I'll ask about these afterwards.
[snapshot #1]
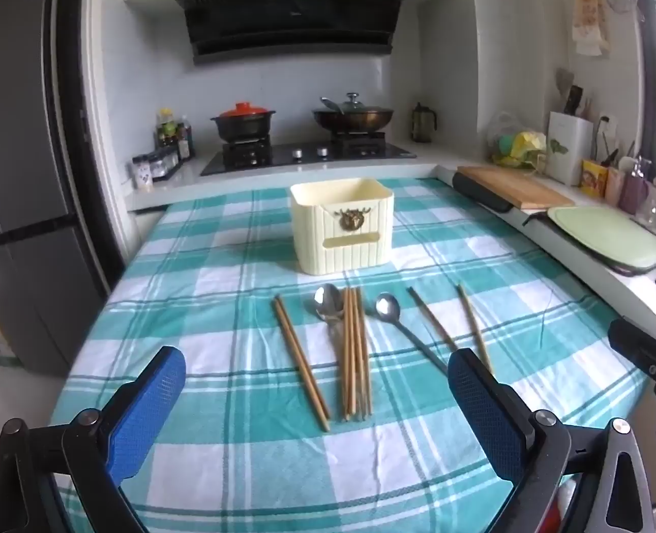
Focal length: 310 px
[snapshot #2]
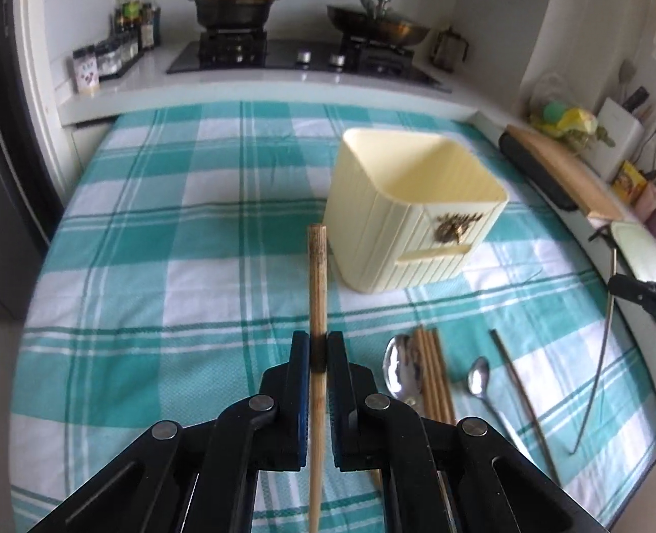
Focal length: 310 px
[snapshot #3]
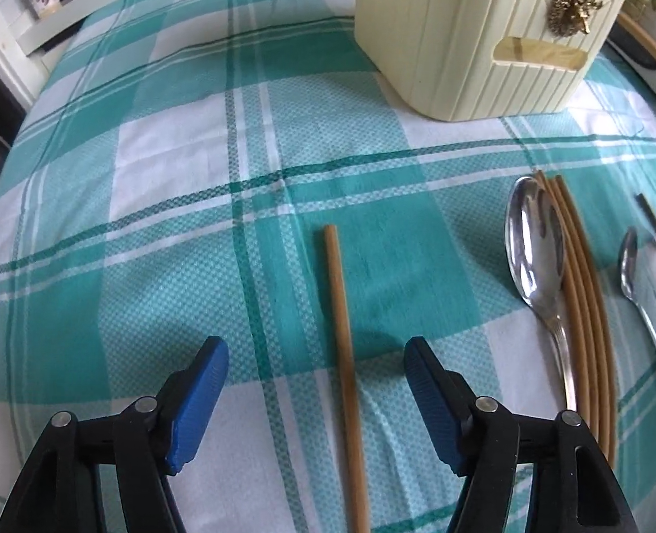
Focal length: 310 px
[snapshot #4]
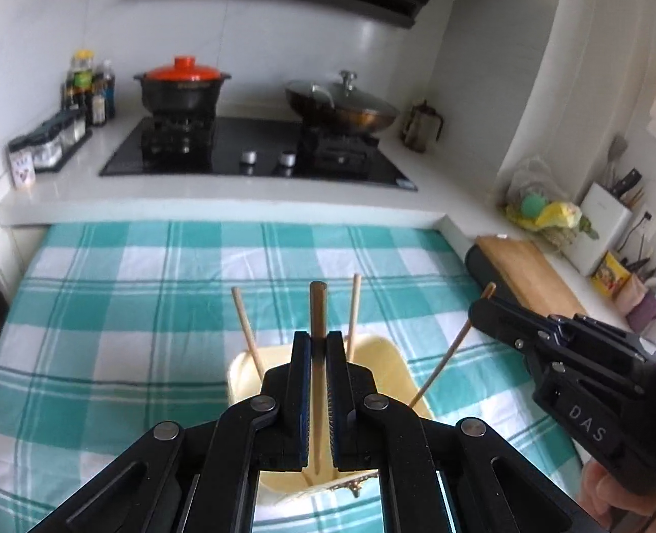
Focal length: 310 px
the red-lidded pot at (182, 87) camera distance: 565 millimetres
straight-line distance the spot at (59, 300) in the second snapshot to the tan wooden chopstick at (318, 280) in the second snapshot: 308 millimetres
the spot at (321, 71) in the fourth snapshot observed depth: 930 millimetres
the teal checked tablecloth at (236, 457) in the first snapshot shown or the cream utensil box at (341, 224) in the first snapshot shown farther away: the cream utensil box
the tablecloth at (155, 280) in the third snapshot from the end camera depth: 293 millimetres
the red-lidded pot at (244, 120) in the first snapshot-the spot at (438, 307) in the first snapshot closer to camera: the spot at (438, 307) in the first snapshot
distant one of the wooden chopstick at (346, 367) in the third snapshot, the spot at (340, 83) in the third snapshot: the spot at (340, 83) in the third snapshot
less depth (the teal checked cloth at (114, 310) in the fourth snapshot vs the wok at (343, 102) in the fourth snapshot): the teal checked cloth
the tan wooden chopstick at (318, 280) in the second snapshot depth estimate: 141 millimetres
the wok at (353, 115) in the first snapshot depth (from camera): 1014 millimetres
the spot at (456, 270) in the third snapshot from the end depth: 351 millimetres
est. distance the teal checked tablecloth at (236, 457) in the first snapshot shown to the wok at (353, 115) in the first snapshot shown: 1060 millimetres
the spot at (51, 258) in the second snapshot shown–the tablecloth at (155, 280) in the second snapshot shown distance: 162 millimetres
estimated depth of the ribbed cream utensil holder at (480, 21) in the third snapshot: 100 millimetres
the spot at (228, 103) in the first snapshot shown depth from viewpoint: 1253 millimetres
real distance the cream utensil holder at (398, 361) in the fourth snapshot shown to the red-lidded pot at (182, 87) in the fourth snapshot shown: 687 millimetres
